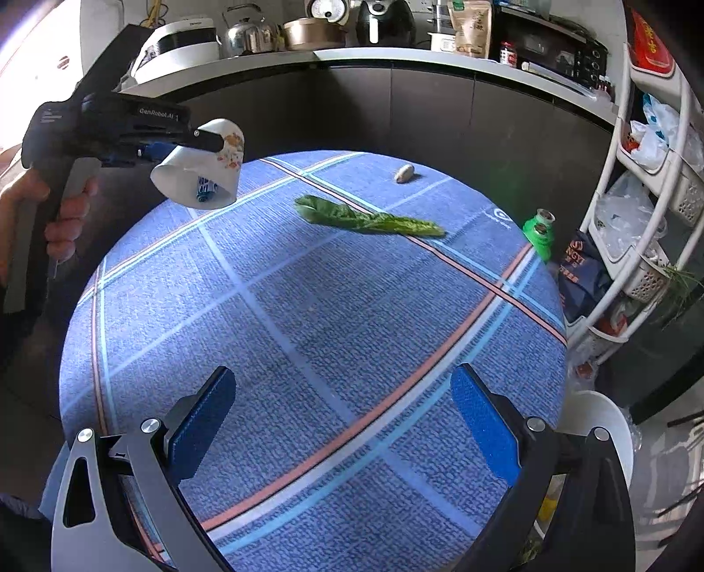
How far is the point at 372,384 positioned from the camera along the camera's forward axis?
0.161 metres

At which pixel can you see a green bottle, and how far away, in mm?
(540, 232), 627 mm

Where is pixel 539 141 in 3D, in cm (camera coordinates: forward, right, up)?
(66.4, 69.7, 55.8)

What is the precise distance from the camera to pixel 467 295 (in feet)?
0.669

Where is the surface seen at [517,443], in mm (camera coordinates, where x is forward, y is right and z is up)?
(58, 50, -43)

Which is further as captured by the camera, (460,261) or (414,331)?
(460,261)

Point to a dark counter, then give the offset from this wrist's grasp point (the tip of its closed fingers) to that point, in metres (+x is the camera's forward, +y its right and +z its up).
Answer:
[353,97], offset (0.726, 0.026, 0.816)

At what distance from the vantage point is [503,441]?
2.55 inches

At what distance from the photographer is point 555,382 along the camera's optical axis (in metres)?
0.144

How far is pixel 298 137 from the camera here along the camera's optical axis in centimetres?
90.4

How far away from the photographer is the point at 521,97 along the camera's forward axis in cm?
58.5

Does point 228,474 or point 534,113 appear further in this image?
point 534,113

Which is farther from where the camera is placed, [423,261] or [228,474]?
[423,261]

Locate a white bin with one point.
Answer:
(595, 423)

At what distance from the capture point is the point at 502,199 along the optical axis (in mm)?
903

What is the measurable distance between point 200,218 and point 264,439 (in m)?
0.290

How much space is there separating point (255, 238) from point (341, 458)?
0.732 ft

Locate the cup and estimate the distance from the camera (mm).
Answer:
(203, 177), 197 mm

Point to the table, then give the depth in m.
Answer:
[335,317], 0.197 m

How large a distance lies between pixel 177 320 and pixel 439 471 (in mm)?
226

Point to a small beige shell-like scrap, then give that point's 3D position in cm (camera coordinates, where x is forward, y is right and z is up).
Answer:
[403,172], at (33.3, 7.8, 16.6)

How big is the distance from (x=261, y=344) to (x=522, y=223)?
1146mm

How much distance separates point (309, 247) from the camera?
0.826ft
